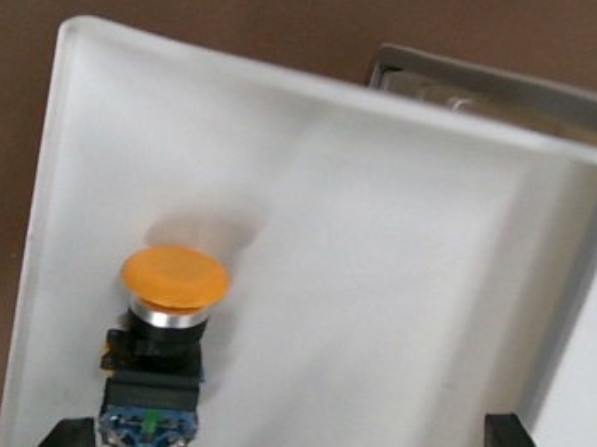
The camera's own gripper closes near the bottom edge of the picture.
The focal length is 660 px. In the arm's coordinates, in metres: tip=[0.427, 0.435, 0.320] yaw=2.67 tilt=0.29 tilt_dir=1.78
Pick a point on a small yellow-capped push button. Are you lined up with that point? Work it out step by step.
Small yellow-capped push button: pixel (177, 279)
Where the gripper would land: (253, 247)
Gap right in the image ≈ -0.029 m
Gap up in the image ≈ -0.001 m
Image right, in the arm's axes = (cos(yaw), sin(yaw)) = (cos(2.67), sin(2.67)) = (-0.891, 0.454)
Image up, in the arm's axes = (-sin(yaw), cos(yaw)) = (-0.454, -0.891)
Move = gap right × image right + gap up × image up = -0.029 × (-0.891, 0.454) + (-0.001) × (-0.454, -0.891) = (0.026, -0.012) m
New position = tip + move = (0.427, 0.435) + (0.026, -0.012) = (0.453, 0.423) m
Length of the move = √(0.026² + (-0.012)²) = 0.029 m
Lined up (within 0.02 m)? 0.029 ≥ 0.02, so no
